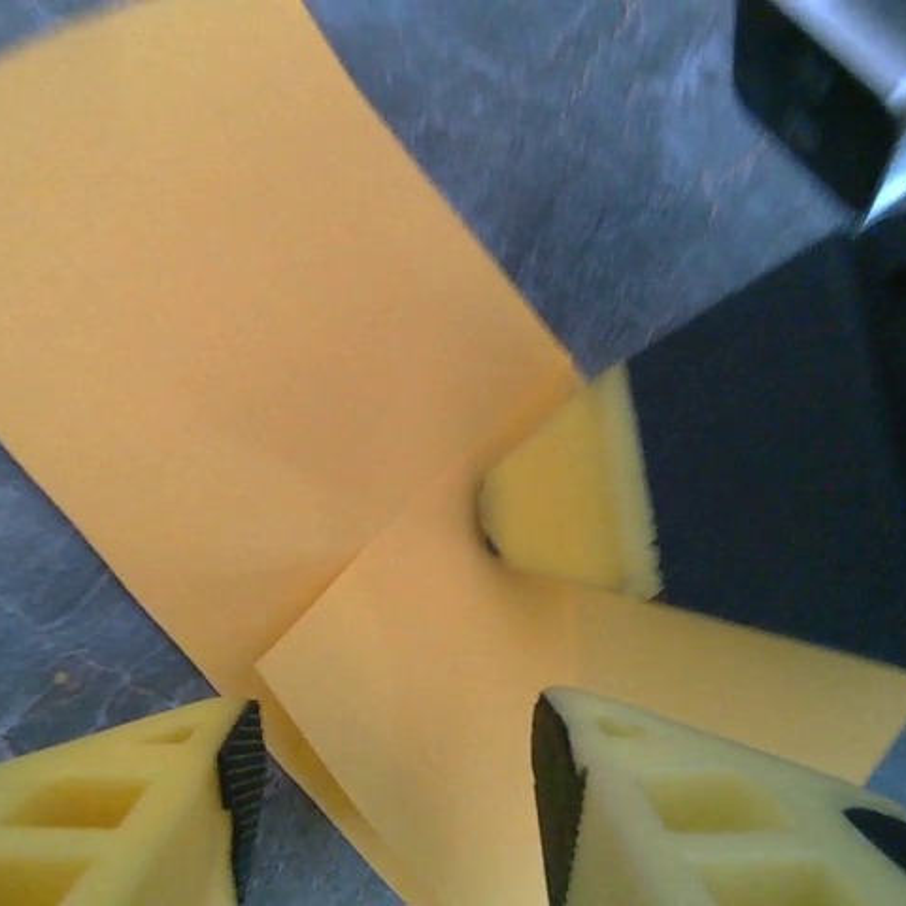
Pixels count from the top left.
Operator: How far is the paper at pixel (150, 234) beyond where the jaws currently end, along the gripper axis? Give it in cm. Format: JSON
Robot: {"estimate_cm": 6}
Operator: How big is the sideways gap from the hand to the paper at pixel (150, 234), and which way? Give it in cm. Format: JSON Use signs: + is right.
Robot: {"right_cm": -4}
